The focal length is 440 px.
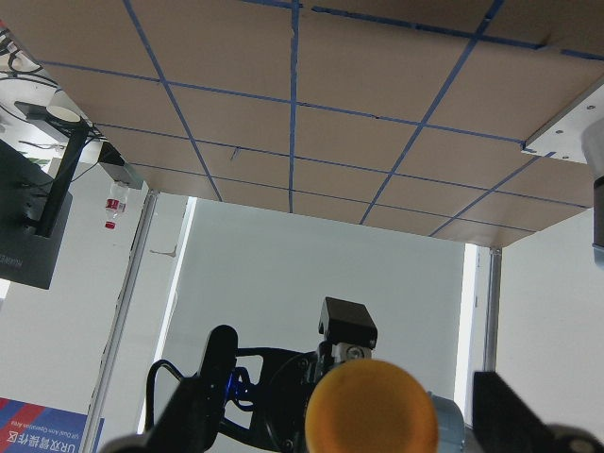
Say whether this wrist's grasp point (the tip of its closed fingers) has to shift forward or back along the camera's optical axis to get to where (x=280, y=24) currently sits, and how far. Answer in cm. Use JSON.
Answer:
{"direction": "forward", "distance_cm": 44.7}

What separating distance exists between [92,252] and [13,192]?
1505 millimetres

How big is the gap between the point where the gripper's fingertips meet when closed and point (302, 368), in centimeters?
14.6

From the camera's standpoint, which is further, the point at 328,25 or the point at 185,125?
the point at 185,125

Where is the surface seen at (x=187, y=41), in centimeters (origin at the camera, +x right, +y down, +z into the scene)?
(-18.0, -28.7, 67.7)

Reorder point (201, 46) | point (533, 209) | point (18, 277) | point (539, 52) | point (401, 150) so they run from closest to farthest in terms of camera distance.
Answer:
point (539, 52), point (201, 46), point (401, 150), point (533, 209), point (18, 277)

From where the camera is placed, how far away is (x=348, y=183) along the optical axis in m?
1.14

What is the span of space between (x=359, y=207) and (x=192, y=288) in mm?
1479

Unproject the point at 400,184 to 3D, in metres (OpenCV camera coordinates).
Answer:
(0.241, -0.105, 1.094)

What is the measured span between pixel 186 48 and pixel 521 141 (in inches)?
23.96

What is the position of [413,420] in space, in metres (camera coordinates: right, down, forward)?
(0.040, 0.071, 0.161)

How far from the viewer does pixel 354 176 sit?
3.569ft

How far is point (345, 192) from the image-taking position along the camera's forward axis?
121.8cm

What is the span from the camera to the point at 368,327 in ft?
0.82

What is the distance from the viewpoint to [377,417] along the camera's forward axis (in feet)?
0.52

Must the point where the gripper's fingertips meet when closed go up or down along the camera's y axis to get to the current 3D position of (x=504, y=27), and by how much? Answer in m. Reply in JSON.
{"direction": "up", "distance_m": 0.306}

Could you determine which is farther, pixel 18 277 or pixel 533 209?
pixel 18 277

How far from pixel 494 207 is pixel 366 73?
63.4 centimetres

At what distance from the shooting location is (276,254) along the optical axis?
8.291 feet

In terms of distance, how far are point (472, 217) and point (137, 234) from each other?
103.0 centimetres

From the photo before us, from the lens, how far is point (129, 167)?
4.382ft

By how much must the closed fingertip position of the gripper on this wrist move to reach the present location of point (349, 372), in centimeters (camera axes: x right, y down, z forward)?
(0.6, -0.2, 0.9)

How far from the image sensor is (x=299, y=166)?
1084 mm

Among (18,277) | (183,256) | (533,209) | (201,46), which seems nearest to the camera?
(201,46)

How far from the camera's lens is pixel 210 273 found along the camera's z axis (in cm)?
250.9

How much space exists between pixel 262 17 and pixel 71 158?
84.6 centimetres

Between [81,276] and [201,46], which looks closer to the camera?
[201,46]
